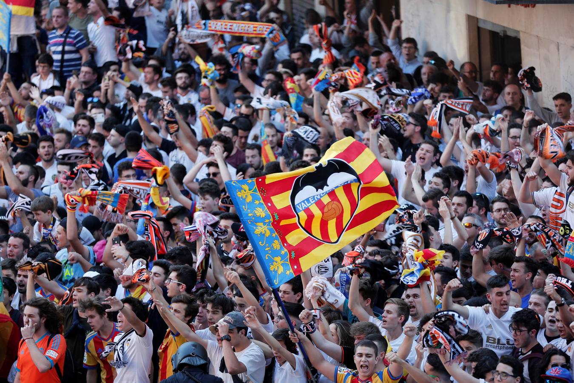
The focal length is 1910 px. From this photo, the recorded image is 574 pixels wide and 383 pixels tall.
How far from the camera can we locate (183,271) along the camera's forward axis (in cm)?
1639

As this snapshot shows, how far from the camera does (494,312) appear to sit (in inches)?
591

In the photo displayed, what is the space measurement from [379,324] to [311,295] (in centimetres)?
62

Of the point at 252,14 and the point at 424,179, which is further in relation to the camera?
the point at 252,14

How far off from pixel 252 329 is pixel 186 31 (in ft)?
57.3

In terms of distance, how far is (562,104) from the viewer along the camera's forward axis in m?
22.9

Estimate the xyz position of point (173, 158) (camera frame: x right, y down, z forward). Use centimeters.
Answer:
(-150, -44, 2531)

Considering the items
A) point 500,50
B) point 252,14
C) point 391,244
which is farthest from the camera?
point 252,14

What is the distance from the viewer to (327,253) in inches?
571

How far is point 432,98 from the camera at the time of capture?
2556 centimetres

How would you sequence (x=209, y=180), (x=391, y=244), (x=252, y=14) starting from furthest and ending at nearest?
(x=252, y=14), (x=209, y=180), (x=391, y=244)

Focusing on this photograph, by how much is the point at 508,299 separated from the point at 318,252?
1619mm

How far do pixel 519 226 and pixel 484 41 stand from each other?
12299 millimetres

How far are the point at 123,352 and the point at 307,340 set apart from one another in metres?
1.72

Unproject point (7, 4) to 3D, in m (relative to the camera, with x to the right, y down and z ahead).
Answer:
(-4.66, -3.11, 31.92)

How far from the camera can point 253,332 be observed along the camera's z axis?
1577 cm

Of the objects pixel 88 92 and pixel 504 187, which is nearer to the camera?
pixel 504 187

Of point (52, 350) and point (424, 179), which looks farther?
point (424, 179)

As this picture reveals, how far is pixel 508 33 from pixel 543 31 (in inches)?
92.8

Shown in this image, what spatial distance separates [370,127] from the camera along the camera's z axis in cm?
2214

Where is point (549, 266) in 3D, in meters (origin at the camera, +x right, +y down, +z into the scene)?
(2.18, 0.62, 15.89)

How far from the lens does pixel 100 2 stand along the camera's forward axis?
33.6 metres

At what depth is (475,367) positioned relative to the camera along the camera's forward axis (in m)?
13.1
